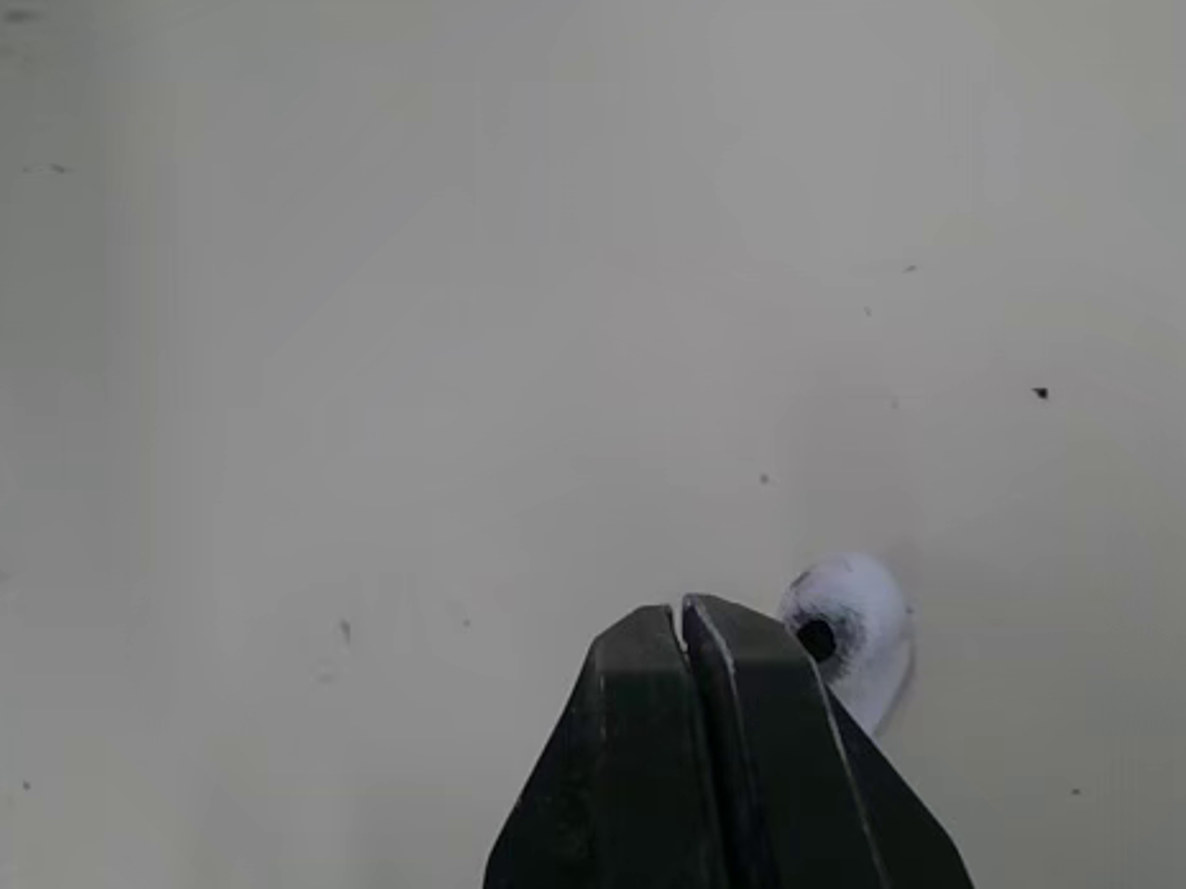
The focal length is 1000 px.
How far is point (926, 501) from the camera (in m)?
0.118
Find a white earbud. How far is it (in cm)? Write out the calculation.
Pixel: (847, 614)
Edges: (815, 568), (901, 688)
Size in the image = sqrt((901 - 815)^2 + (688 - 568)^2) = 148 px
Physical size ≈ 1.7 cm
Distance = focal length * physical size / size in the image = 1000 * 1.7 / 148 = 11.5 cm
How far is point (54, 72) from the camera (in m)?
0.141
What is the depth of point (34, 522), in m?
0.134
